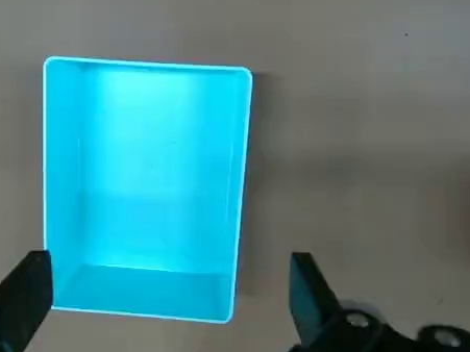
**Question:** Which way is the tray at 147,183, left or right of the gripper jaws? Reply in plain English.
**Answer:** With the gripper as reference, the tray at 147,183 sits to the left.

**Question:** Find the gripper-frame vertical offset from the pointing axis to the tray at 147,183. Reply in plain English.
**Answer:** The gripper's vertical error to the tray at 147,183, expressed in its own frame, is 8.4 centimetres down.

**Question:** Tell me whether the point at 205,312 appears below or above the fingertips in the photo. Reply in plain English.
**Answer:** The point at 205,312 appears below the fingertips in the photo.

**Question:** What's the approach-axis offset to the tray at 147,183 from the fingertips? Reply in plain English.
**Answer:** The gripper's remaining advance to be level with the tray at 147,183 is 41.8 centimetres.

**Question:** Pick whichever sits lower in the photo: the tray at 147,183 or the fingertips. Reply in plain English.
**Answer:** The fingertips are lower in the photo.

